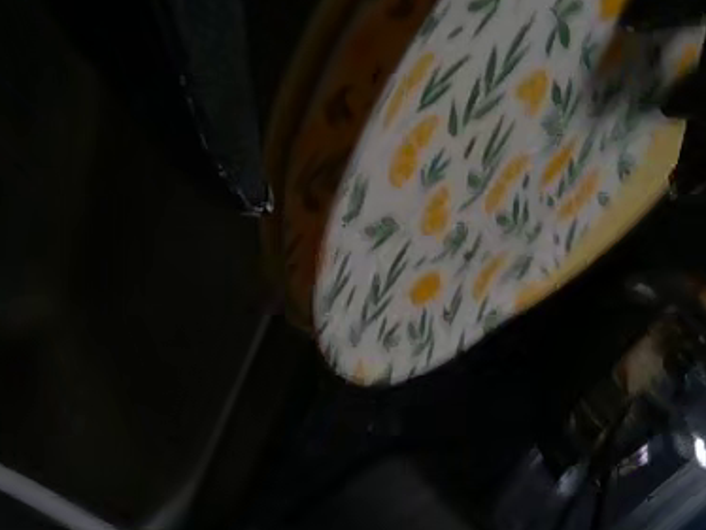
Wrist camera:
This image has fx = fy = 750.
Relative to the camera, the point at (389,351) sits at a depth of 24.2 cm.
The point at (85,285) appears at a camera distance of 43.5 cm.
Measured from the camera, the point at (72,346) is 44.0 cm away.
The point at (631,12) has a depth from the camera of 20.4 cm.
